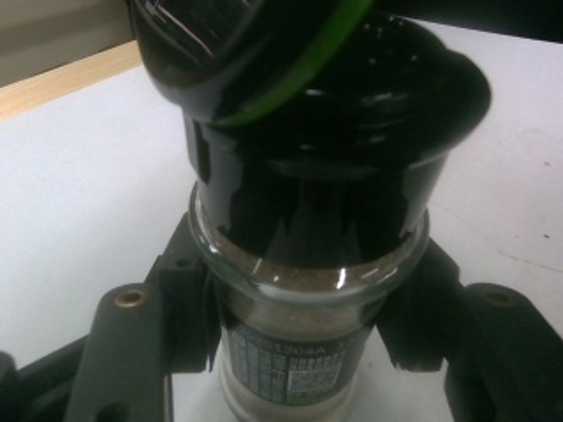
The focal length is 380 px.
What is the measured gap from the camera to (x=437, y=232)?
0.176m

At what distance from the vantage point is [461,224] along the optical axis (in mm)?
181

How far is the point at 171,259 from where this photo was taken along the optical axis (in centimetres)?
7.5

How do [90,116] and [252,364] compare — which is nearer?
[252,364]

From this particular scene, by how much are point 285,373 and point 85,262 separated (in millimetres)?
116

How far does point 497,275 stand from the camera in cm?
16.0

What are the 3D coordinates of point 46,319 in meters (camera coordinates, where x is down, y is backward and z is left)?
(0.039, -0.133, 0.085)

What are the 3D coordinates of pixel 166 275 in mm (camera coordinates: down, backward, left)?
(12, -71, 22)

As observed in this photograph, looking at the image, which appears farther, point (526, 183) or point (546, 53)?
point (546, 53)

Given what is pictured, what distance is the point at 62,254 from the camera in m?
0.155

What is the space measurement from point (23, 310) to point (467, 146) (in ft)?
0.778

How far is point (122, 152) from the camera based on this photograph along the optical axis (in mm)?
212

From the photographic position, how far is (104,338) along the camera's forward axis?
0.184 ft

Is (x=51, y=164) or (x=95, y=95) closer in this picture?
(x=51, y=164)

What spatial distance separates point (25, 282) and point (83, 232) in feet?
0.101

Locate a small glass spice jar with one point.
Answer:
(296, 361)

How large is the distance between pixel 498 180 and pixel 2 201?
25.2cm

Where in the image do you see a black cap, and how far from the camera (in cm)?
(322, 176), 4.6 cm

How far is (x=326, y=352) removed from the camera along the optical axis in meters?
0.067
